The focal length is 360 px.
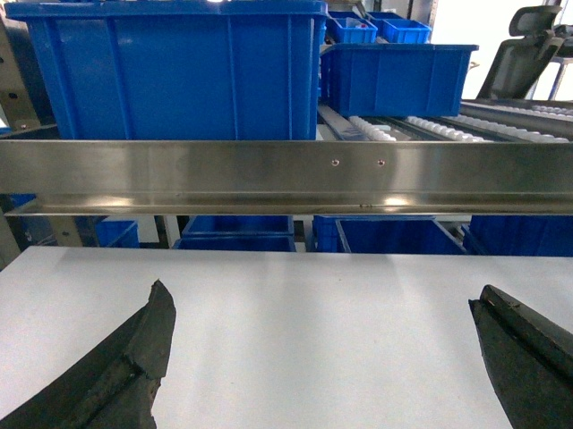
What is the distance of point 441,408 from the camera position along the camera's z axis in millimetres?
350

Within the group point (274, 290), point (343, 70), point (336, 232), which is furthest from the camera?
point (336, 232)

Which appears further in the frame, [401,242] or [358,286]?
[401,242]

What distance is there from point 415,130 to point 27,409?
2.799ft

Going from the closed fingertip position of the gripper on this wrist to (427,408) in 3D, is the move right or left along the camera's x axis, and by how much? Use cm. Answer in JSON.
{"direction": "right", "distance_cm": 12.0}

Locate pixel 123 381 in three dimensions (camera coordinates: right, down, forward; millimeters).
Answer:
(-38, 36, 80)

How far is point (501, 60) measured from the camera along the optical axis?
1871mm

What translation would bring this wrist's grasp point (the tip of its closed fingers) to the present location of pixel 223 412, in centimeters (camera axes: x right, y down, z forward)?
(-7.7, 15.9, 24.3)

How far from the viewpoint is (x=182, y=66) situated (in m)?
0.421

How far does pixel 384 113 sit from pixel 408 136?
191mm

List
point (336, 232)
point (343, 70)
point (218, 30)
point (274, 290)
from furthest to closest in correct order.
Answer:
point (336, 232) > point (343, 70) > point (274, 290) > point (218, 30)

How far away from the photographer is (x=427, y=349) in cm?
41.0

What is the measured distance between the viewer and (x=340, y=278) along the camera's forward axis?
51.4 cm

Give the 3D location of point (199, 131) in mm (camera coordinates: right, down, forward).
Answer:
(-120, -115, 455)

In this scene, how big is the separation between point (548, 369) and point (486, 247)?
1.051 m

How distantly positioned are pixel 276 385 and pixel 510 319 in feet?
1.072

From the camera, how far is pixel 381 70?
89.2 centimetres

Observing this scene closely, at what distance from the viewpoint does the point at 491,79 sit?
193.8 cm

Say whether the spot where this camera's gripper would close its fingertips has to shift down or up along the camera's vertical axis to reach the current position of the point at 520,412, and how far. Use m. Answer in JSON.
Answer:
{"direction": "down", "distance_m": 0.020}

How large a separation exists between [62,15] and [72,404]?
46.9cm

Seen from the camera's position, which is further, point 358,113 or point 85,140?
point 358,113

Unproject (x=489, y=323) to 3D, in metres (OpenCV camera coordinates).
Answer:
(0.049, 0.025, 0.091)

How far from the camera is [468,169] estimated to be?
1.566 ft

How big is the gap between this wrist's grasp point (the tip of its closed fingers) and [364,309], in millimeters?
382

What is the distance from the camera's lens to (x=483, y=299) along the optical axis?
95 millimetres

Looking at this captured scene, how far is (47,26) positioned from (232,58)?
206 mm
